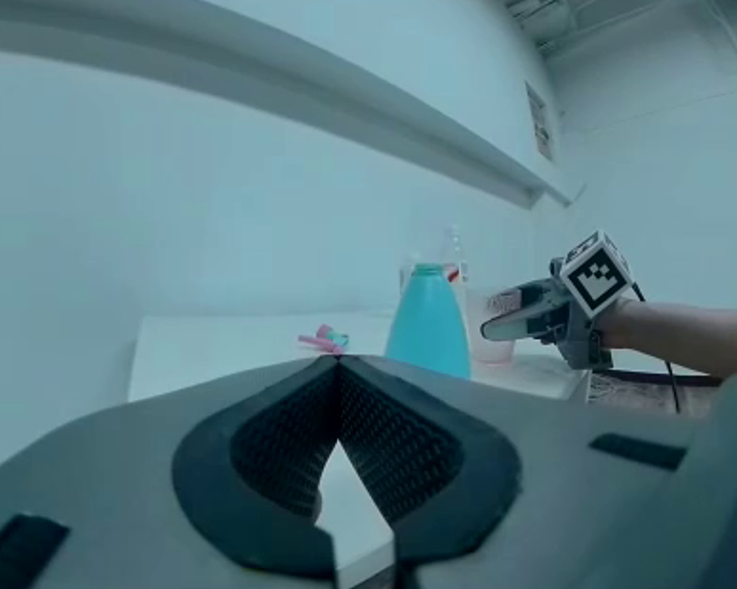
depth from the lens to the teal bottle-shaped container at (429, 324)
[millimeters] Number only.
246

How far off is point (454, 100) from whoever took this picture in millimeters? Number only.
988

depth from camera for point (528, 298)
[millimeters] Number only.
392

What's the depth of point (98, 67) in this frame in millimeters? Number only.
362

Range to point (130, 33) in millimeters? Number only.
378

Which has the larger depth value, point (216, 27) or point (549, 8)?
point (549, 8)

